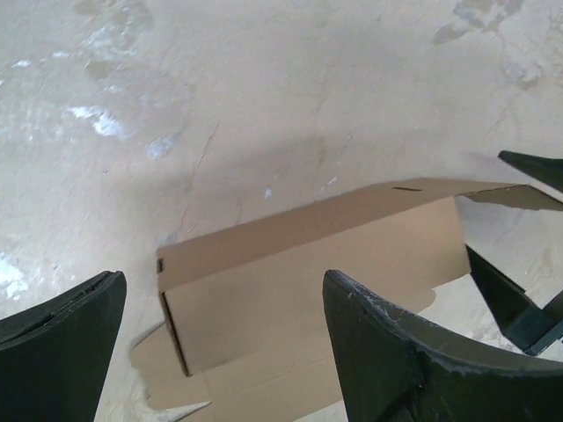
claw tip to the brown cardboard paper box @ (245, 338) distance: 6cm.
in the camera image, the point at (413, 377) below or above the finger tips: Below.
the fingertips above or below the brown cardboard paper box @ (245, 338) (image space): Above.
